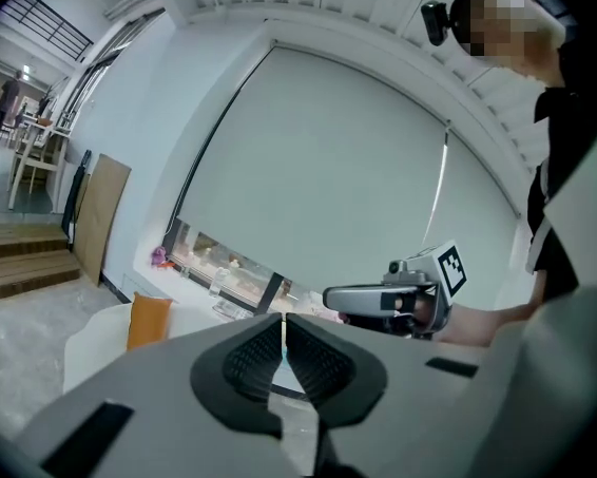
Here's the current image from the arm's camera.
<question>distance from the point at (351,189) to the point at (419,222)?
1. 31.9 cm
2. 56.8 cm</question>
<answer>2.</answer>
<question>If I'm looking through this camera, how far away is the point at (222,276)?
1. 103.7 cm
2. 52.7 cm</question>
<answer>1.</answer>
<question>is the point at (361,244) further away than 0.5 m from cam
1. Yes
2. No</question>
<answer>1.</answer>
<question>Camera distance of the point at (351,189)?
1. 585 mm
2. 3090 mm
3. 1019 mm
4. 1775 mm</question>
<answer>3.</answer>
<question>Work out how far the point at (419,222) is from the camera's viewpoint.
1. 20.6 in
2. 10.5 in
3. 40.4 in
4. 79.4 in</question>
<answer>3.</answer>
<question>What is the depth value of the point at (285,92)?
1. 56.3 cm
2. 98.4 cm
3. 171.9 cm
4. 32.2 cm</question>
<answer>2.</answer>
